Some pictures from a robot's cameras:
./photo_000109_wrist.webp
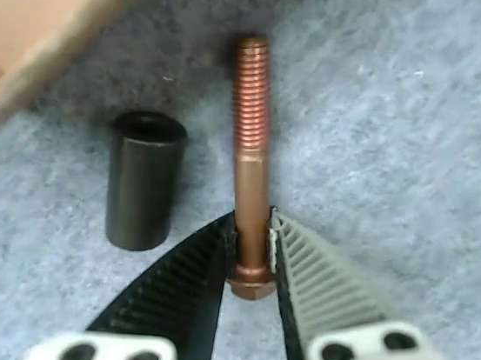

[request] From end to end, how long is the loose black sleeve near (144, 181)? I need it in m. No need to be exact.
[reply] Probably 0.04 meters.
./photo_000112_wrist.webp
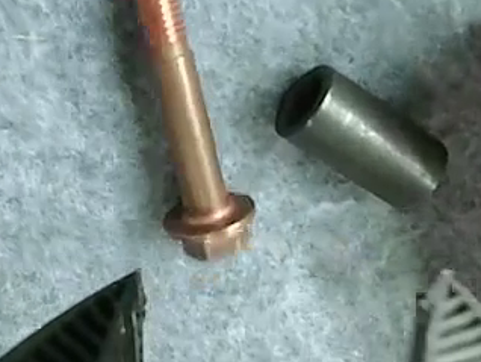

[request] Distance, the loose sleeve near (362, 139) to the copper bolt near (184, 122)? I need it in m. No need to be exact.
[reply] ~0.04 meters
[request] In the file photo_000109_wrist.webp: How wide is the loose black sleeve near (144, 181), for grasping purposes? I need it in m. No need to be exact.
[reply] I'd estimate 0.02 meters.
